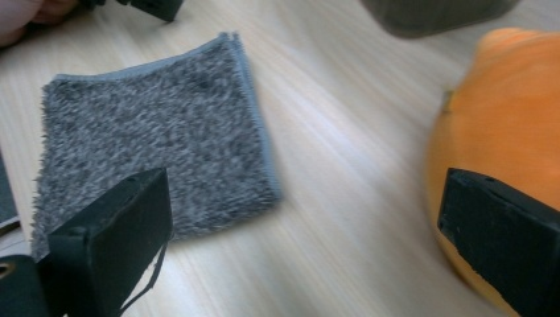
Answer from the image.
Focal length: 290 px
Report the point-to-point distance between the surface at (477, 33) and the surface at (546, 118).
about 17 cm

I need the actual distance from the surface at (515, 237) to the surface at (160, 205), not the on-screen one.
about 9 cm

Could you estimate how far the surface at (312, 196) is from the camera?
about 19 cm

Which is closest to the camera between the surface at (546, 118) and the surface at (444, 225)?
the surface at (444, 225)

What is the distance between the camera and the surface at (477, 33)?
about 25 cm

distance from camera to the surface at (552, 149)?
about 11 cm

Give the depth of the surface at (160, 205) relative to the camera.
about 8 cm

